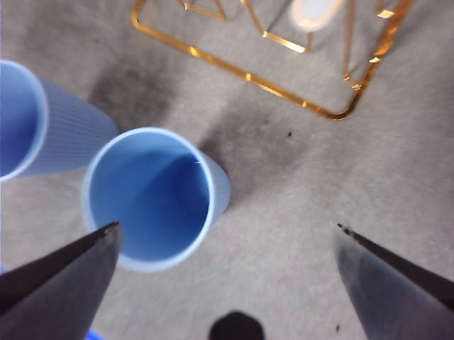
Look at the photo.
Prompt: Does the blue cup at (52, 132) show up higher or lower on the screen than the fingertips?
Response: higher

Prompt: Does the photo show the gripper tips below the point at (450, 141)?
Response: yes

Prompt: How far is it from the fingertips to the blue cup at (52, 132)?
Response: about 157 mm

